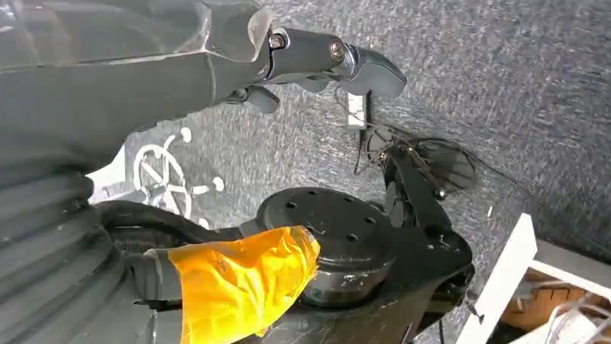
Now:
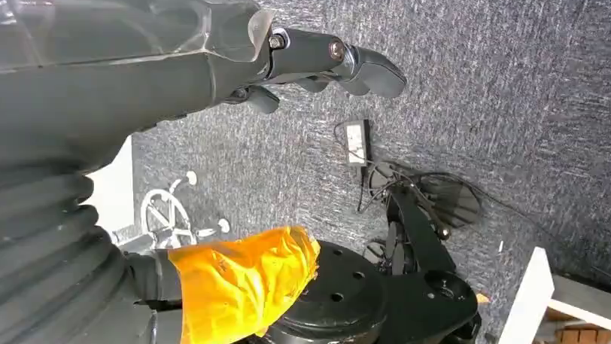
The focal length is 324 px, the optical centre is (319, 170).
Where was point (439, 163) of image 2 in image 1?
[438, 129]
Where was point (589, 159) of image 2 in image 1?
[583, 131]
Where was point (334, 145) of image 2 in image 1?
[334, 107]
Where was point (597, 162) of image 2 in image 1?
[590, 134]
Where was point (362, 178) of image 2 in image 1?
[360, 141]
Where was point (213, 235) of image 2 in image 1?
[207, 193]
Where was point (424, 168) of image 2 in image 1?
[422, 134]
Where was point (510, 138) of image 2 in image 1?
[510, 107]
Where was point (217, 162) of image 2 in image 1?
[213, 120]
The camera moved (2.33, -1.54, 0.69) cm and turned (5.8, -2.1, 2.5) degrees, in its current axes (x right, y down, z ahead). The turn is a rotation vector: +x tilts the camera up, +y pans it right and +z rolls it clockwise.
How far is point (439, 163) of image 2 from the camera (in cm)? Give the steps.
Same point in image 1: (438, 129)
Lens distortion: small
Without the rotation = (438, 129) rotated by (-5.8, 2.1, -2.5) degrees = (449, 156)
Disparity in x = 449 - 439 = 10 px
Pixels from centre = 449 - 319 = 130 px
Depth = (focal length · move right - pixels from centre · move ahead) / disparity = (324 · 2.33 - 130 · 0.69) / 10 = (754.92 - 89.7) / 10 = 665.22 / 10 = 66.5 cm
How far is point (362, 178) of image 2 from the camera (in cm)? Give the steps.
Same point in image 1: (360, 141)
Lens distortion: small
Without the rotation = (360, 141) rotated by (-5.8, 2.1, -2.5) degrees = (371, 172)
Disparity in x = 371 - 362 = 9 px, too small to triangulate
Depth ≈ 75.8 cm
